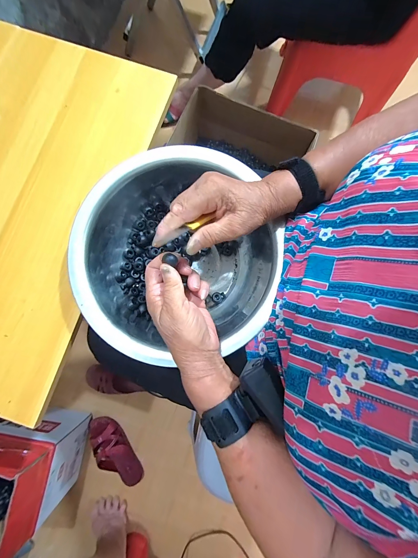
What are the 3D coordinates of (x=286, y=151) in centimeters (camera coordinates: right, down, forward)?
(25.9, -42.7, 79.9)

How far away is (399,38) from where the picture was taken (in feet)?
2.127

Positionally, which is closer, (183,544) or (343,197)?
(343,197)

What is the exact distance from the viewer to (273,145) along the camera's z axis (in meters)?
0.790

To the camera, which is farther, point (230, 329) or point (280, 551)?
point (230, 329)

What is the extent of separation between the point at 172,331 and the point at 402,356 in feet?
0.598

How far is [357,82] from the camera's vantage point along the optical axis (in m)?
0.766

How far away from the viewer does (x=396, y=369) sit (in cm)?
14.4

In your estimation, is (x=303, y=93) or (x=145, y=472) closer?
(x=145, y=472)

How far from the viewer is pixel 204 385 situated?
241 mm

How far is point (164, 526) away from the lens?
0.755 meters

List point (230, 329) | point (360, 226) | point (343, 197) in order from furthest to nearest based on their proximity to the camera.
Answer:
1. point (230, 329)
2. point (343, 197)
3. point (360, 226)

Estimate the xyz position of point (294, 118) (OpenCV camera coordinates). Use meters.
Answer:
(0.400, -0.748, 1.109)

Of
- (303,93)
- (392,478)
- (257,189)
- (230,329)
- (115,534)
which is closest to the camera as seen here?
(392,478)

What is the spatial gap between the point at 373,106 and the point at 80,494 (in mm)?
1609

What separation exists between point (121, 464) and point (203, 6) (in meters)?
1.783

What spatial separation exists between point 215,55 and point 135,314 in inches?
33.30

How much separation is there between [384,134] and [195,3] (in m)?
1.297

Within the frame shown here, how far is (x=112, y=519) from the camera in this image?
73.5cm

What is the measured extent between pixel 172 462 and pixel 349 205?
0.933 m

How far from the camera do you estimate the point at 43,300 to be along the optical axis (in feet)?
1.159

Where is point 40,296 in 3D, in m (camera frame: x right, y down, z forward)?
(-0.251, 0.026, 0.354)

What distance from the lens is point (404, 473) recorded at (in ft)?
0.434
